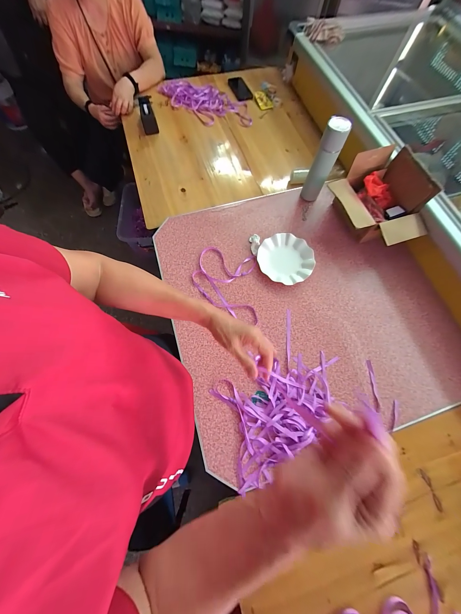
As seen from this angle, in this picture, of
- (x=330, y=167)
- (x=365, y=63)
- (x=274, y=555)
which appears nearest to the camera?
(x=274, y=555)

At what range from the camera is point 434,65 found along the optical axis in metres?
1.346

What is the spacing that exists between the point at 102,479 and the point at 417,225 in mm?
907

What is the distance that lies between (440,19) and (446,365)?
5.255 ft

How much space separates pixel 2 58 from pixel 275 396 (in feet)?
7.428

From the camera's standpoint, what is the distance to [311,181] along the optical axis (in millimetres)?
722

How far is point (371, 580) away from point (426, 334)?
2.030 feet

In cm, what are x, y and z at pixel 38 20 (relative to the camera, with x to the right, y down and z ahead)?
(-105.0, -156.6, 116.3)

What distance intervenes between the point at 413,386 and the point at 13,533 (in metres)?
0.801

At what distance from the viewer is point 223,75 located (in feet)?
3.483

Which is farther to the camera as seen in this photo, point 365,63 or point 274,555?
point 365,63

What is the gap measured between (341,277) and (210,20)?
248.7 cm

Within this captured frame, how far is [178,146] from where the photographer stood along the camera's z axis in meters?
0.949

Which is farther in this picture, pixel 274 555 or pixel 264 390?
pixel 264 390

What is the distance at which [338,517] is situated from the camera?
15.6cm

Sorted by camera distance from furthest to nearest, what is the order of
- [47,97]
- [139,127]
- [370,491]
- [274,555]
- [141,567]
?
[47,97]
[139,127]
[141,567]
[274,555]
[370,491]

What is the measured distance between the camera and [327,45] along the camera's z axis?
2.991 ft

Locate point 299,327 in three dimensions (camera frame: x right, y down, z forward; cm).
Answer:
(20.9, 6.4, 64.8)

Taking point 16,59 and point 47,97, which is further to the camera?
point 47,97

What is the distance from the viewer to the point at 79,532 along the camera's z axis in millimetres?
141

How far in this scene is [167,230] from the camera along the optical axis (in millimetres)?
754

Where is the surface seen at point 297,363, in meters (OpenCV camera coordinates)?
(0.193, 0.162, 0.615)

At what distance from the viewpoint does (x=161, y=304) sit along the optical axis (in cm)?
37.7
